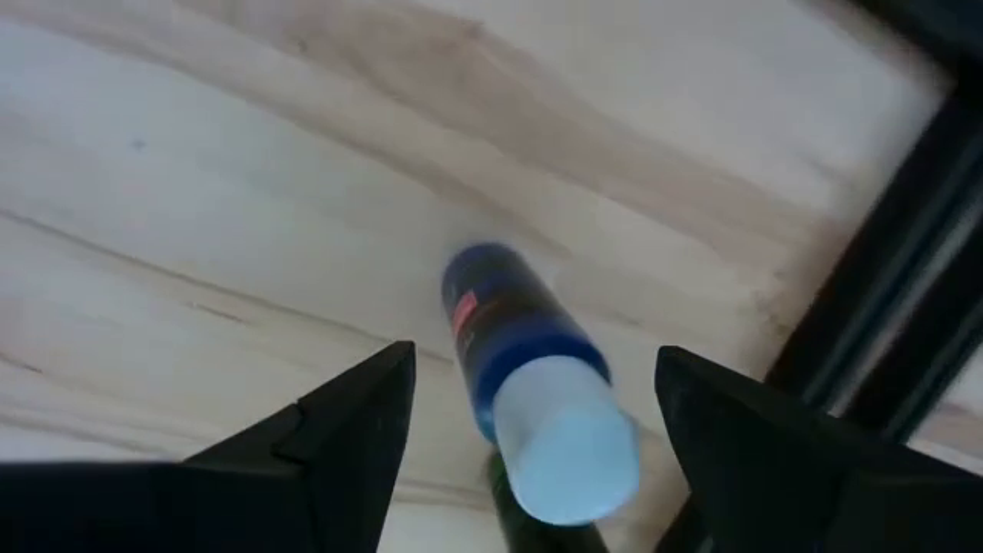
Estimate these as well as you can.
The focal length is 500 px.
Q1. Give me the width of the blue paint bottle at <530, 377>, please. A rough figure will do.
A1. Looks like 3 centimeters.

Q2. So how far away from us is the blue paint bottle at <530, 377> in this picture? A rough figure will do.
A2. 10 centimeters.

